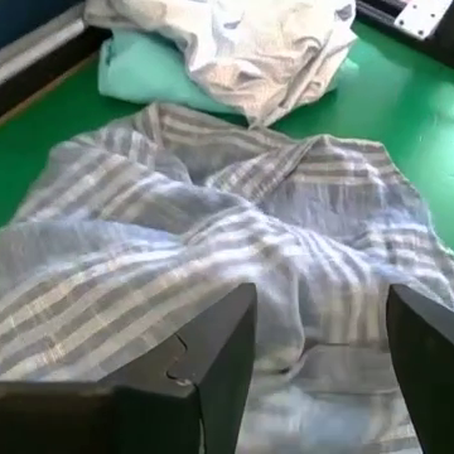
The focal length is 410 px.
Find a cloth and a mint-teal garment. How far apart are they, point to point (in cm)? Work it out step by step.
Cloth: at (319, 320), depth ≈ 28.9 cm
Mint-teal garment: at (149, 76), depth ≈ 43.1 cm
Gap in the image plane ≈ 28.0 cm
Depth gap = 43.1 − 28.9 = 14.2 cm
Straight-line distance = √(gap in the image plane² + depth gap²) = √(28.0² + 14.2²) = 31.4 cm
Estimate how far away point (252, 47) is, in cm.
44.1
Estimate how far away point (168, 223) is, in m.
0.32
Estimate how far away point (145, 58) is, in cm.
43.1
